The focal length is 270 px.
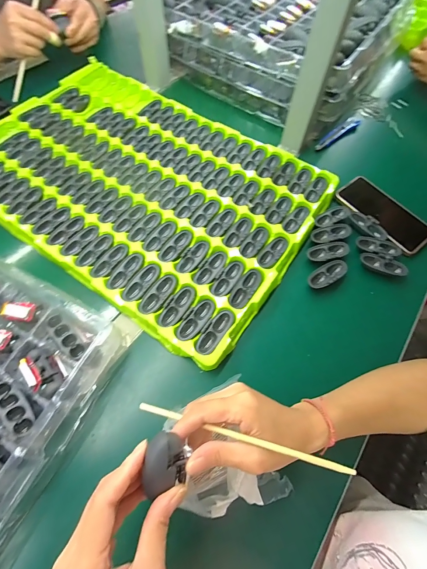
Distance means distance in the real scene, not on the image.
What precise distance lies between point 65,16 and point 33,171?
0.347 m

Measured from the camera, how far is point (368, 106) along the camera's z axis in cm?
60.8

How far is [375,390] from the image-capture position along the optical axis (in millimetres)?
299

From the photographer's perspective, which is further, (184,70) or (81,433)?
(184,70)

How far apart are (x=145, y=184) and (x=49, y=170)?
0.562ft

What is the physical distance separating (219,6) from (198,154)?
332mm

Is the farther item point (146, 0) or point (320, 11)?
point (146, 0)

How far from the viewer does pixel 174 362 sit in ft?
1.185

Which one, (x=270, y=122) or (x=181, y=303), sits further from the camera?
(x=270, y=122)

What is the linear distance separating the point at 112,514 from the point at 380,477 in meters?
1.014

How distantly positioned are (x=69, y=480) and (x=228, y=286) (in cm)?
29.6

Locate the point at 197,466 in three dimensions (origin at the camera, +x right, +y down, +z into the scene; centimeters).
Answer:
(-1.3, 14.8, 22.0)

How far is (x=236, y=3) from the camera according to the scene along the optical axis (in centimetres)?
56.1

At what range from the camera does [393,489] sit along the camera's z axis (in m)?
0.803

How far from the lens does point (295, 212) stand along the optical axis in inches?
17.55

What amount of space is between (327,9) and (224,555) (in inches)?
28.34

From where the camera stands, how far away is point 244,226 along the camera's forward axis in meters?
0.431

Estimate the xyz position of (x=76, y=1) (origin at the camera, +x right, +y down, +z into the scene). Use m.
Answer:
(-0.277, -0.573, 0.548)

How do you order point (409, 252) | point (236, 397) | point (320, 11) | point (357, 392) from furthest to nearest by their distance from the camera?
point (409, 252) > point (320, 11) > point (357, 392) > point (236, 397)

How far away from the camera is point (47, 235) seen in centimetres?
41.1

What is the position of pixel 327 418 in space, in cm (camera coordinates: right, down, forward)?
(11.1, 13.0, 26.3)

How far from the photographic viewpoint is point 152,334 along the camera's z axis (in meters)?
0.362

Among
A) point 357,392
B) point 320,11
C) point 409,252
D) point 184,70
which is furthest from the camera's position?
point 184,70
